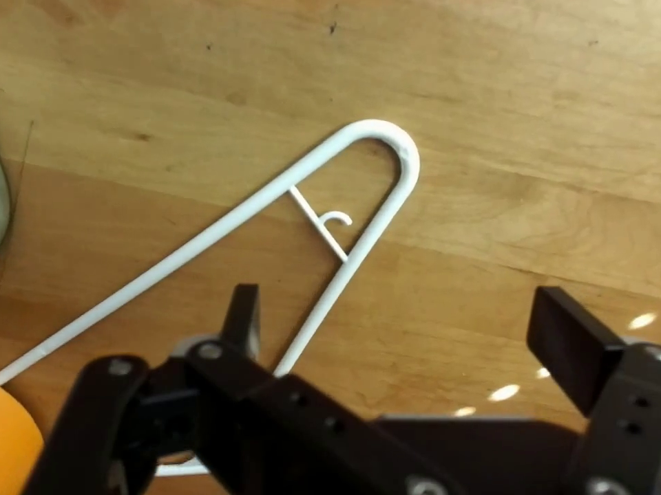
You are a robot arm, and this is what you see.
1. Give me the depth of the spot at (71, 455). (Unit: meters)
I'd say 0.081 meters.
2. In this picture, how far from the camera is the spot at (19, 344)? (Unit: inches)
It's about 11.3 inches away.
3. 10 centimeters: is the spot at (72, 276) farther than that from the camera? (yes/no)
yes
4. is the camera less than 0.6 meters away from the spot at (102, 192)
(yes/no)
yes
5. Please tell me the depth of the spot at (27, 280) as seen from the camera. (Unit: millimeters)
Its depth is about 265 millimeters.
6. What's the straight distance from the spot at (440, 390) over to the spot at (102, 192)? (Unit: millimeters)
That's roughly 216 millimeters.
